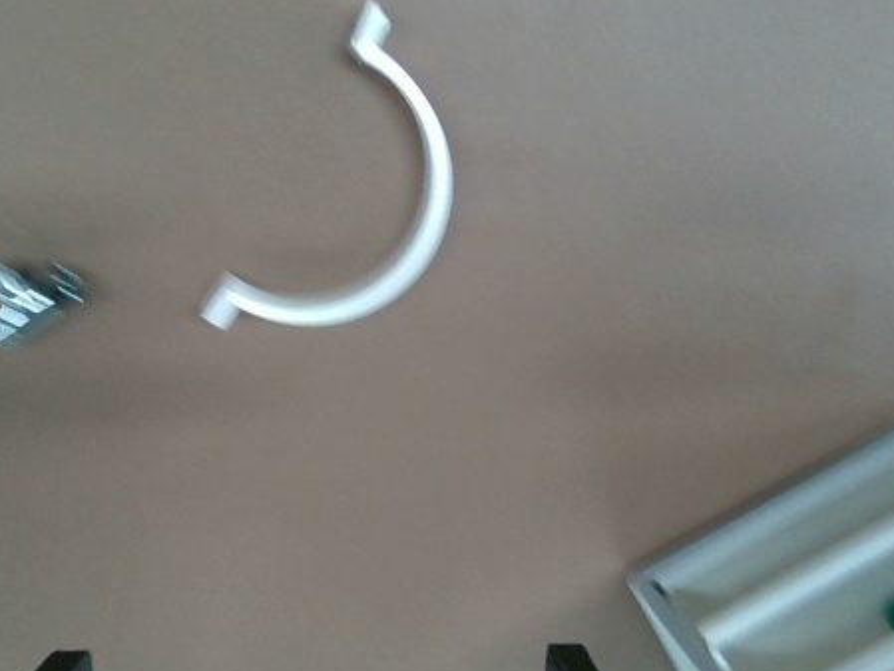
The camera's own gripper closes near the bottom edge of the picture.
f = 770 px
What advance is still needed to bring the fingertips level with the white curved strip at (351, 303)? About 297 mm.
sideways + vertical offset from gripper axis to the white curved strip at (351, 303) Left by 3 mm and up by 77 mm.
